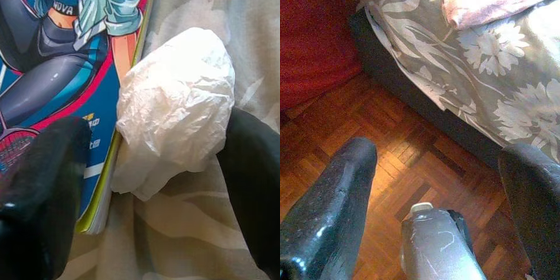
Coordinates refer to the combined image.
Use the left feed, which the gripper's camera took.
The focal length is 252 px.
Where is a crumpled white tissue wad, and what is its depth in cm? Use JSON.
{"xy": [176, 107], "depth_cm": 7.7}
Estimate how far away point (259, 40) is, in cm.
12.0
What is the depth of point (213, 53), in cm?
8.5
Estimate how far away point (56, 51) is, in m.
0.126
